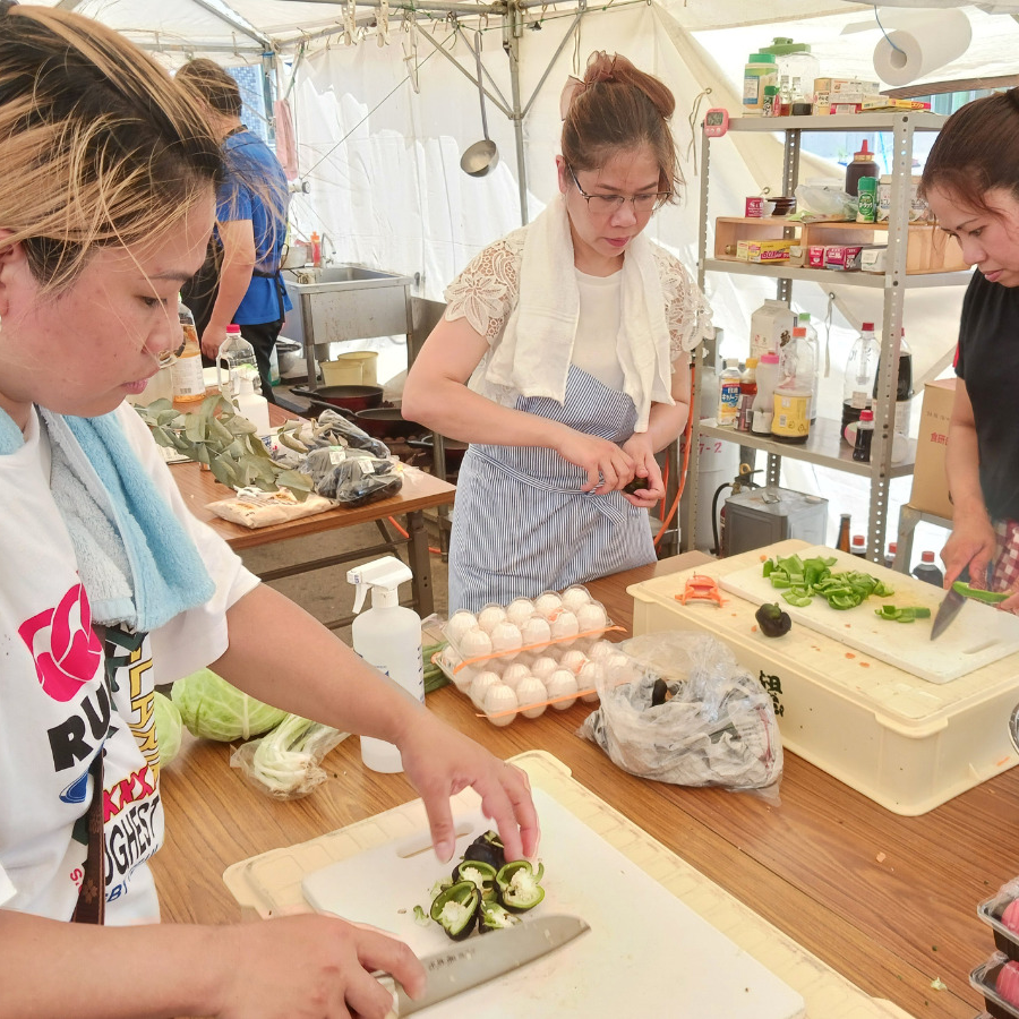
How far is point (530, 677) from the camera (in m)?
1.693
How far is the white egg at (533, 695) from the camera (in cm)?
165.6
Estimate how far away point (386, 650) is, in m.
1.531
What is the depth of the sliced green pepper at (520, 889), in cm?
117.1
